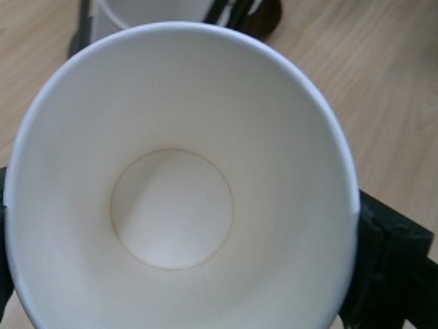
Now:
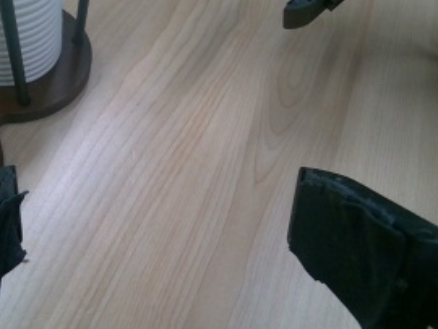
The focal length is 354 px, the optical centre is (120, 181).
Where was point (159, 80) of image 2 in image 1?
[332, 36]
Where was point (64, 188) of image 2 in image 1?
hidden
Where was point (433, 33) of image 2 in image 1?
out of view
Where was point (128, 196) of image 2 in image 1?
hidden
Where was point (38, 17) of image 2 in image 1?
out of view
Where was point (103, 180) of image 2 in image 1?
hidden
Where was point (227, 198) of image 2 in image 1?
[394, 136]
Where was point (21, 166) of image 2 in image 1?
hidden
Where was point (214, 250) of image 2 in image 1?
[385, 173]
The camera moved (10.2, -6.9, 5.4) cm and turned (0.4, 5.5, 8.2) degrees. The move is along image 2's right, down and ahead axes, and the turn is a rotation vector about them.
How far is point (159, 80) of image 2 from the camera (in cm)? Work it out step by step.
In image 1: (332, 36)
Lens distortion: small
With the camera's turn undone = (332, 36) rotated by (-0.4, -5.5, -8.2) degrees = (267, 21)
Disparity in x = 267 − 159 = 108 px
Pixels from centre = 267 − 120 = 147 px
Depth = (focal length × move right − pixels from centre × move ahead) ÷ disparity = (354 × 10.2 − 147 × 5.4) ÷ 108 = (3610.8 − 793.8) ÷ 108 = 2817 ÷ 108 = 26.1 cm
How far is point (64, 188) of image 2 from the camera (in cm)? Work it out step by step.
In image 1: hidden, so can't triangulate
Depth ≈ 20.7 cm
